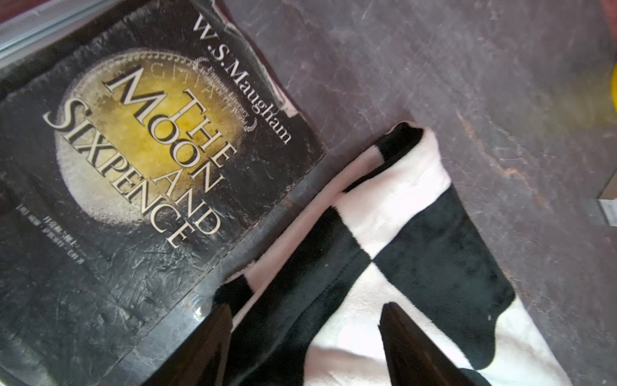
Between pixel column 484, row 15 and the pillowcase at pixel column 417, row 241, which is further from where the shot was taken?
pixel column 484, row 15
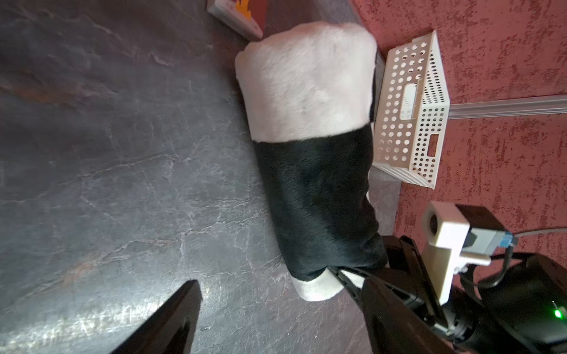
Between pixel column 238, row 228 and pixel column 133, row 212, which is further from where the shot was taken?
pixel column 238, row 228
